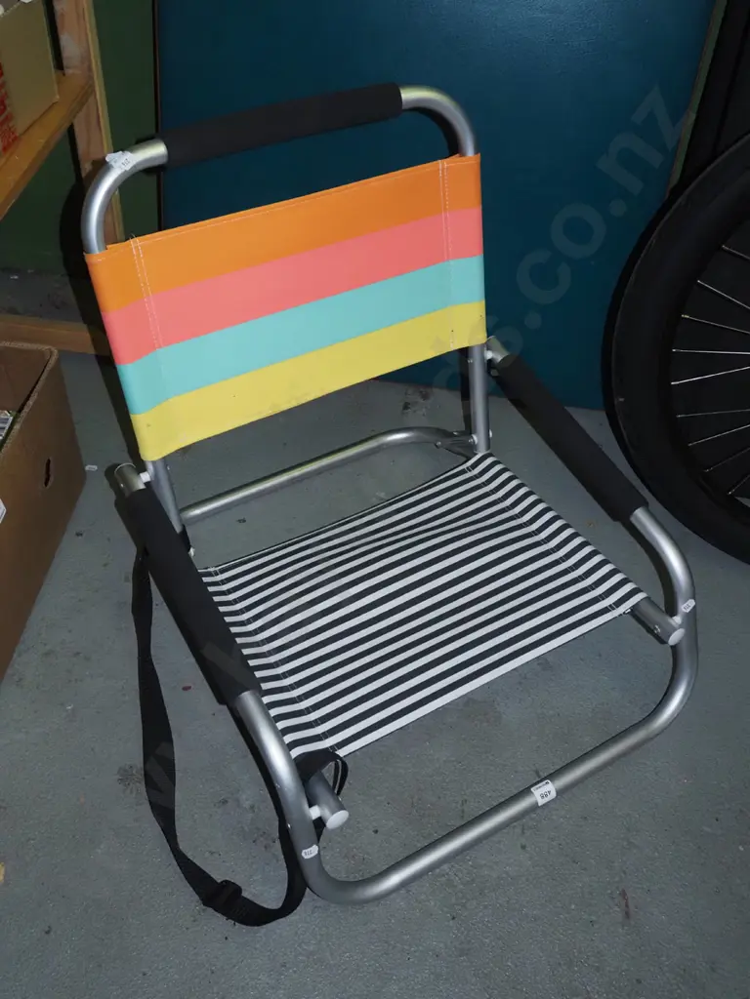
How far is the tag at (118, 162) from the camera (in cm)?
90.0
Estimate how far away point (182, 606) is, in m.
0.958
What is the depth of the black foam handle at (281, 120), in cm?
97.8
